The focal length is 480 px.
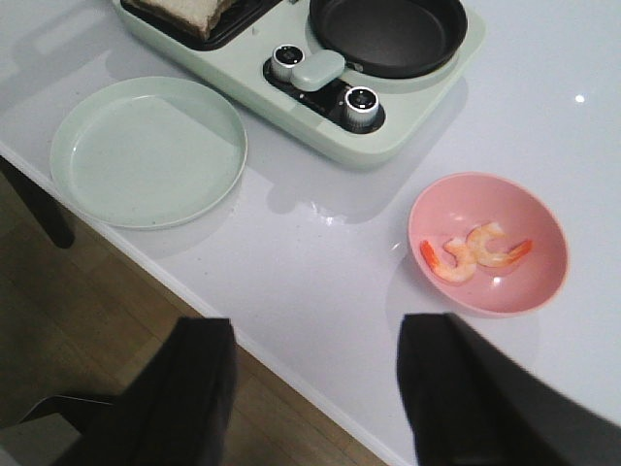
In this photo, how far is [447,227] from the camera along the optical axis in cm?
44.9

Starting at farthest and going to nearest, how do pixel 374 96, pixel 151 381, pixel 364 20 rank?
pixel 364 20
pixel 374 96
pixel 151 381

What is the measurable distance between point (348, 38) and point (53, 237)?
990mm

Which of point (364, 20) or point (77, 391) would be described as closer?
point (364, 20)

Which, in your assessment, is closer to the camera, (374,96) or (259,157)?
(374,96)

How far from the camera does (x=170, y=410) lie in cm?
8.4

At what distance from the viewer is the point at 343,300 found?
425mm

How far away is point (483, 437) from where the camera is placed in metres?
0.073

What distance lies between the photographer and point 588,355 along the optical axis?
414 mm

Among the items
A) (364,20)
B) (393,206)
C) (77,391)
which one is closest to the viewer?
(393,206)

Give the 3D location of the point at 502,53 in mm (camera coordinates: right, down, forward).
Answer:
(240, -207, 595)

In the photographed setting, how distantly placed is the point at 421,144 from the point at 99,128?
1.101ft

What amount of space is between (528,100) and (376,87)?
209 millimetres

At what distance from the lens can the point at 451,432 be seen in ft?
0.243

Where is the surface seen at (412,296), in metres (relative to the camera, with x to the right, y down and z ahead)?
(0.095, 0.068, 0.432)

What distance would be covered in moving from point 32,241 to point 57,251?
0.075 metres

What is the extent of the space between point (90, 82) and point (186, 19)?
0.137 m

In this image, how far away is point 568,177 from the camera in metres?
0.508

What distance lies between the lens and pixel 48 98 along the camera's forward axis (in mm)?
513

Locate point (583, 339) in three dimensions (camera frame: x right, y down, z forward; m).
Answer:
(0.241, 0.103, 0.421)

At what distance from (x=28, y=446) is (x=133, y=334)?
41.7 centimetres

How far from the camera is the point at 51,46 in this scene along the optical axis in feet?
1.805
